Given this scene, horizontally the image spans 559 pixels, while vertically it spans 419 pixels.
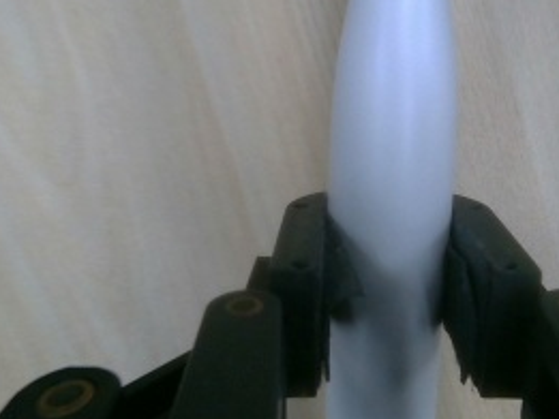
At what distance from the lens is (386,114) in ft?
0.263

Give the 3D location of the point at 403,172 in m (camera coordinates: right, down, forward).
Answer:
(0.022, -0.007, 0.081)

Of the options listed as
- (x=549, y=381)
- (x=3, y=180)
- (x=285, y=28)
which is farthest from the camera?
(x=3, y=180)

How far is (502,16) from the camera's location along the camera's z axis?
0.117 m

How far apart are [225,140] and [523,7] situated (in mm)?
89

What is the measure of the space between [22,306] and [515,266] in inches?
5.72

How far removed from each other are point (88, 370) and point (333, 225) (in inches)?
1.86

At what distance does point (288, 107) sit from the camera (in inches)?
5.15

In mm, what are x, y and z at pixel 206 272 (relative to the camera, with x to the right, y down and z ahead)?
(-21, 19, 144)

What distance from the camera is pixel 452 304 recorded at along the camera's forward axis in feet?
0.276

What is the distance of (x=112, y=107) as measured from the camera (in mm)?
138

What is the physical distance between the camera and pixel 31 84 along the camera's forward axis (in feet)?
0.461

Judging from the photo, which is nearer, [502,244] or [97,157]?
[502,244]

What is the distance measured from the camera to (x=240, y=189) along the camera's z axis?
5.41 inches

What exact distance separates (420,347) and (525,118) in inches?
2.93

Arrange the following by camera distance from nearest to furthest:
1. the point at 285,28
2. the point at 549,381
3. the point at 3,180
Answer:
the point at 549,381 < the point at 285,28 < the point at 3,180

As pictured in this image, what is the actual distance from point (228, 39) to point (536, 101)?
8.7cm

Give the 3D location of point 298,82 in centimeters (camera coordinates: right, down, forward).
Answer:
(0.6, -3.5, 12.9)

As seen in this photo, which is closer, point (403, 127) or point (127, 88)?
point (403, 127)

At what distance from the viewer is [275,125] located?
0.434ft

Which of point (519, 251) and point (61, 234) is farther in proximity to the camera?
point (61, 234)

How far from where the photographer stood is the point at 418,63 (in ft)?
0.258

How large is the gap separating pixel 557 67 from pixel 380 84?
0.071m
